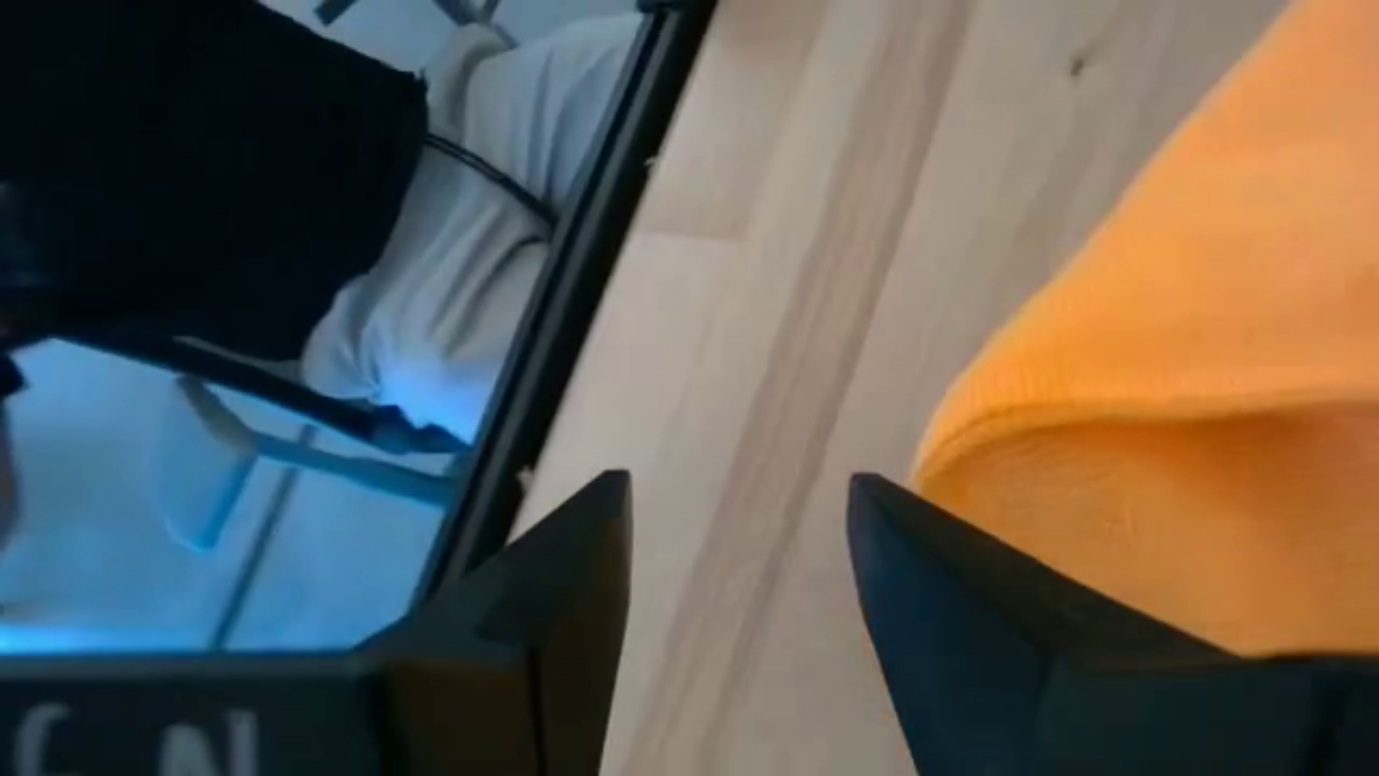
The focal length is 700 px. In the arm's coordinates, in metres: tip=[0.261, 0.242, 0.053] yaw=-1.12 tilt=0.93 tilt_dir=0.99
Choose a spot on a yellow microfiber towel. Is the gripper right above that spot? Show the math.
Yellow microfiber towel: pixel (1151, 442)
Going straight down, the gripper lands at: (895, 559)
Error right in the picture ≈ 0.053 m
Error up in the picture ≈ 0.014 m
Picture right, in the arm's axes = (cos(yaw), sin(yaw)) = (cos(-1.12), sin(-1.12)) = (0.436, -0.900)
Picture up, in the arm's axes = (-sin(yaw), cos(yaw)) = (0.900, 0.436)
Move = error right × picture right + error up × picture up = 0.053 × (0.436, -0.900) + 0.014 × (0.900, 0.436) = (0.036, -0.042) m
Goal = tip + move = (0.261, 0.242) + (0.036, -0.042) = (0.297, 0.200) m
Distance to move = √(0.036² + (-0.042)²) = 0.055 m
Lined up (within 0.02 m)? 0.055 ≥ 0.02, so no
